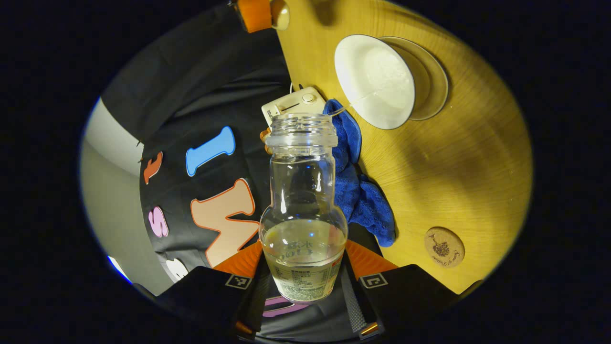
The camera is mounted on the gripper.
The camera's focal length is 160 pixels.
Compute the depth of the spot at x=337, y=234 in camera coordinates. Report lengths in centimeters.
8.4
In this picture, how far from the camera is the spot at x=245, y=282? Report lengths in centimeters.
6.2
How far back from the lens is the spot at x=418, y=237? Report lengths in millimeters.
206
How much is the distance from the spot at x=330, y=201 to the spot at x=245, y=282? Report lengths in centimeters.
7.6
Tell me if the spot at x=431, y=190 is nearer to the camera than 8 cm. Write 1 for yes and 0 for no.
0
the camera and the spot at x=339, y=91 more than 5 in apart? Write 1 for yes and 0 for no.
1
